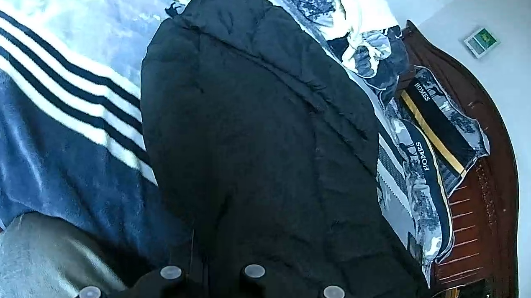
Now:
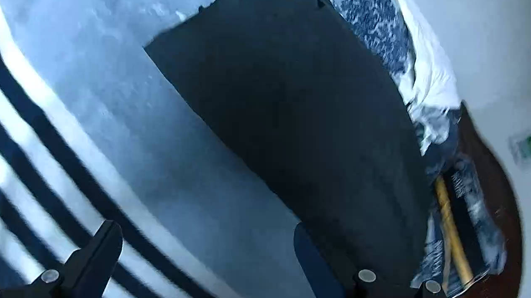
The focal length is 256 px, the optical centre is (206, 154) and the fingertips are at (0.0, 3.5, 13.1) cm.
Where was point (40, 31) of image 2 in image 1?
[85, 42]
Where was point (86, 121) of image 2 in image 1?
[133, 80]
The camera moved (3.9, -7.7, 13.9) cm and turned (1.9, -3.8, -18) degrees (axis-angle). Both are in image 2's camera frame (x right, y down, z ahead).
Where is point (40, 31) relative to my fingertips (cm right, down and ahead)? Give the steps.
Match in image 1: (85, 42)
Lens distortion: too large to triangulate
Depth ≈ 13.7 cm
Right of the camera ≈ -11.6 cm
Down from the camera ≈ -8.7 cm
Offset = (right, down, depth) - fingertips = (-11.6, -8.7, 13.7) - (0.0, 3.5, 13.1) = (-11.6, -12.2, 0.6) cm
Is that point where the fingertips would close? no
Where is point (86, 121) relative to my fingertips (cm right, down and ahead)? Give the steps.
Match in image 1: (133, 80)
Lens distortion: large, but it has little effect on this depth
With the camera's turn undone = (133, 80) rotated by (-1.9, 3.8, 18) degrees = (176, 74)
Shift in x = 176 - 86 = 90 px
Pixels from centre = 176 - 206 = -30 px
Depth = (focal length × move right - pixels from centre × move ahead) / shift = (256 × 3.9 - (-30) × 13.9) / 90 = (998.4 - (-417)) / 90 = 1415.4 / 90 = 15.7 cm
Right of the camera ≈ -7.9 cm
Down from the camera ≈ -2.2 cm
Offset = (right, down, depth) - fingertips = (-7.9, -2.2, 15.7) - (0.0, 3.5, 13.1) = (-7.9, -5.7, 2.6) cm
Is that point where the fingertips would close? no
